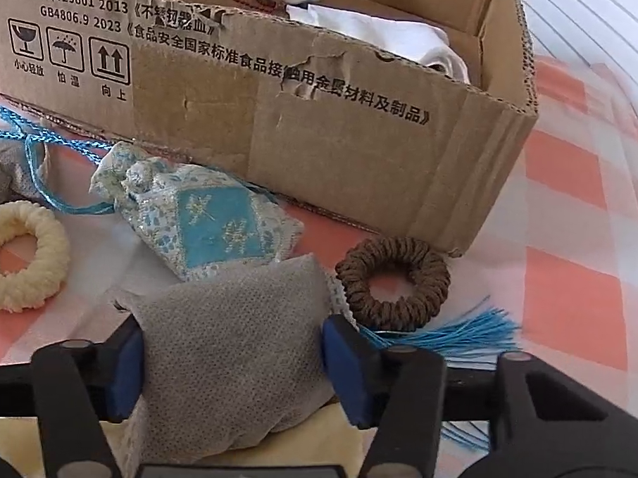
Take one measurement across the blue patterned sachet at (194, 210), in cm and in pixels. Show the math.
True size ≈ 4.0 cm
Edges: (166, 266), (215, 170)
Apparent size = sqrt((215 - 166)^2 + (266 - 170)^2) = 108 px
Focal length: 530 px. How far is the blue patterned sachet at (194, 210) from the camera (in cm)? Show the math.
Distance from the camera = focal length * true size / apparent size = 530 * 4.0 / 108 = 19.6 cm
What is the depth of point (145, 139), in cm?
22.7
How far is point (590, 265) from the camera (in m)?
0.210
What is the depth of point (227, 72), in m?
0.188
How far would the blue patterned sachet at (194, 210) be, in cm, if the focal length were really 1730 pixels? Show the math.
Distance from the camera = focal length * true size / apparent size = 1730 * 4.0 / 108 = 64.1 cm
